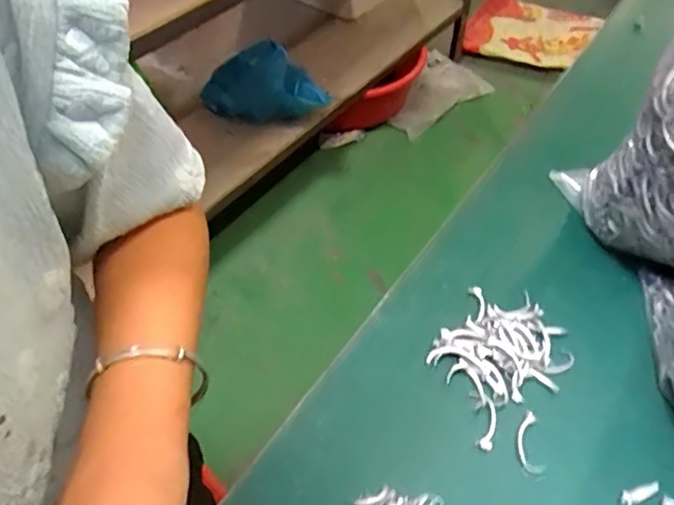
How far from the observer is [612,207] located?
38.1 centimetres

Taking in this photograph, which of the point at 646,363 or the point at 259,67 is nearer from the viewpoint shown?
the point at 646,363

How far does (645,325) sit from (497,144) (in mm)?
1305

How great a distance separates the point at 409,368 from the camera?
1.128 feet

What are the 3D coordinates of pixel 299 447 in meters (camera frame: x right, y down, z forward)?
(-0.020, 0.105, 0.312)

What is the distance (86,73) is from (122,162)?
0.259 ft

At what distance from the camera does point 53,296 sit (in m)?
0.272

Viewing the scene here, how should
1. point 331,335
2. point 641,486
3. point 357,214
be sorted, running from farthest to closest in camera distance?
point 357,214
point 331,335
point 641,486

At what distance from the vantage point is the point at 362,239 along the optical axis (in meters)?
1.367

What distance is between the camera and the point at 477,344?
1.143 feet

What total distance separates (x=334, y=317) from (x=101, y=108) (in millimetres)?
973

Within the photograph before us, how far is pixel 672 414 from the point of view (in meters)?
0.328

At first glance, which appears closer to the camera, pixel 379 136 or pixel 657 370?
pixel 657 370

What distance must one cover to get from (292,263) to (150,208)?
0.945 metres

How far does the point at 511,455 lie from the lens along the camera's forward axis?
0.314 meters

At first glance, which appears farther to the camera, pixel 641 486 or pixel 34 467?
pixel 641 486

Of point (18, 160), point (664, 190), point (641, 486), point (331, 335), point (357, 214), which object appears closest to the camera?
point (18, 160)

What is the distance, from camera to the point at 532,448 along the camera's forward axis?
12.45 inches

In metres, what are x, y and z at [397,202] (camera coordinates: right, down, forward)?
(0.152, -0.125, 1.458)

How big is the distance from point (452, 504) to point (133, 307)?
7.97 inches

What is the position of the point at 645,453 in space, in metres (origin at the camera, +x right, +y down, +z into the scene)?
(0.166, 0.109, 0.313)

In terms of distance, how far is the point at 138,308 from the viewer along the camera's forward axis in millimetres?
329

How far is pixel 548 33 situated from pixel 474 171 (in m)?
0.614
